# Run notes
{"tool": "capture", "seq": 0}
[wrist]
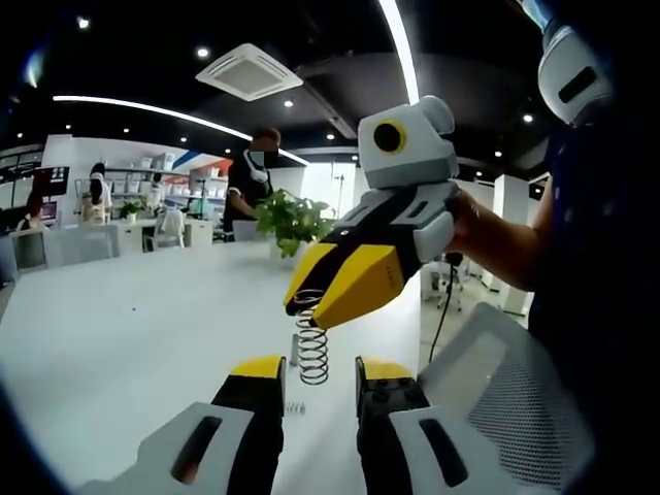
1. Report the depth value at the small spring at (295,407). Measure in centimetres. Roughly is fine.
23
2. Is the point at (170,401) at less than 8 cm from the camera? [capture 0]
Nope.
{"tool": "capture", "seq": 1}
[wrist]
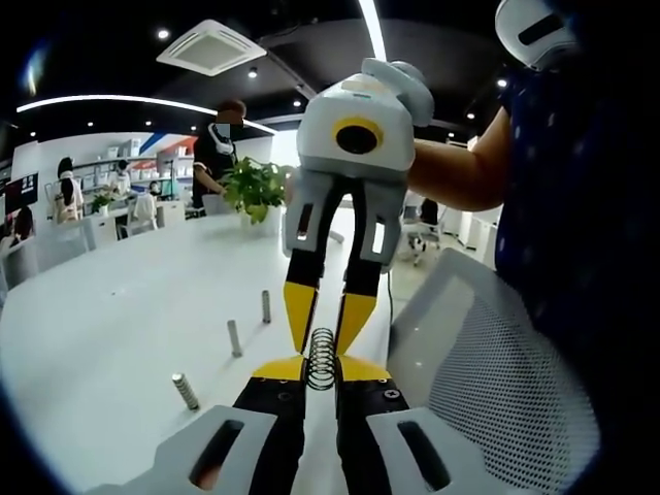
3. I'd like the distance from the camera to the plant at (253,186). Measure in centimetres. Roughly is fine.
78
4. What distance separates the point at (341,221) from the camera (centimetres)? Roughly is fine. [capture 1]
135
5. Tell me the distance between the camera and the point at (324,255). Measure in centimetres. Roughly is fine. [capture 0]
13
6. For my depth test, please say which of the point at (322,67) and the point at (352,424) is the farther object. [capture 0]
point at (322,67)
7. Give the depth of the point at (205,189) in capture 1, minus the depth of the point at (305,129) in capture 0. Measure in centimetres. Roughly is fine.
-309
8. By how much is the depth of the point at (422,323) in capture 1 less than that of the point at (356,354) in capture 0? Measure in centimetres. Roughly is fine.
8
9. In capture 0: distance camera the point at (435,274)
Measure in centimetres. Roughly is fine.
343
